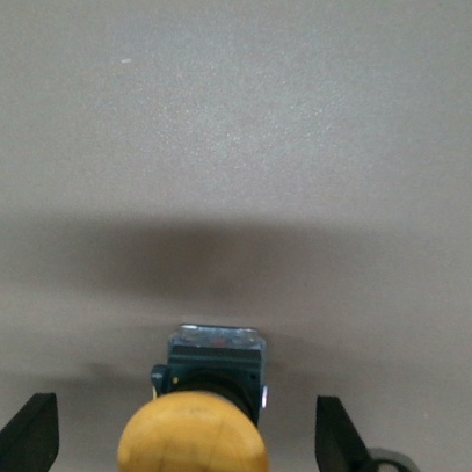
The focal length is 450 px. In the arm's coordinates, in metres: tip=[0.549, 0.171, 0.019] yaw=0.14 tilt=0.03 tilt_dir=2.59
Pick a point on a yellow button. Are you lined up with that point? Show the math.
Yellow button: at (193, 457)
Going straight down, the gripper lands at: (191, 408)
Offset right in the picture ≈ 0.005 m
Offset up in the picture ≈ 0.014 m (as if seen from straight overhead; perspective puts the point's pixel below the landing spot)
Picture right, in the arm's axes = (cos(yaw), sin(yaw)) = (cos(0.14), sin(0.14)) = (0.990, 0.140)
Picture up, in the arm's axes = (-sin(yaw), cos(yaw)) = (-0.140, 0.990)
Move = offset right × picture right + offset up × picture up = 0.005 × (0.990, 0.140) + 0.014 × (-0.140, 0.990) = (0.003, 0.015) m
Goal = tip + move = (0.549, 0.171) + (0.003, 0.015) = (0.552, 0.186) m
Distance to move = √(0.003² + 0.015²) = 0.015 m
Lined up (within 0.02 m)? 0.015 < 0.02, so yes
